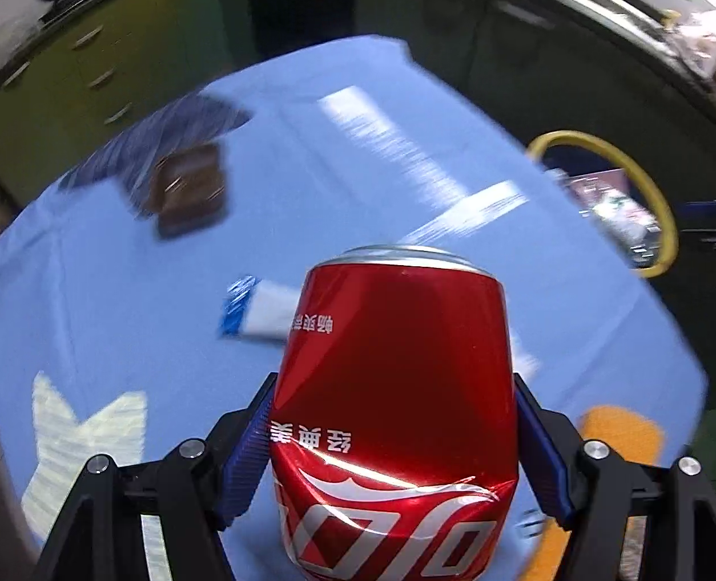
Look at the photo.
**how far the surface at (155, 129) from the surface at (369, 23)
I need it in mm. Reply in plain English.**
A straight line from the surface at (155, 129) to the surface at (369, 23) would be 821 millimeters long.

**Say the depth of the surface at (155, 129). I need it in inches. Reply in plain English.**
The depth of the surface at (155, 129) is 11.6 inches.

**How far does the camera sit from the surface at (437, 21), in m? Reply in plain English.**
Relative to the camera, the surface at (437, 21) sits at a depth of 0.656 meters.

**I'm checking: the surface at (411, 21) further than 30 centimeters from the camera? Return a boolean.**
True

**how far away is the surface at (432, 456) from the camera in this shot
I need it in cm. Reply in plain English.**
The distance between the lens and the surface at (432, 456) is 8.4 centimeters.

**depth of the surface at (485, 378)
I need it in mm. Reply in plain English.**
Relative to the camera, the surface at (485, 378) sits at a depth of 87 millimeters.

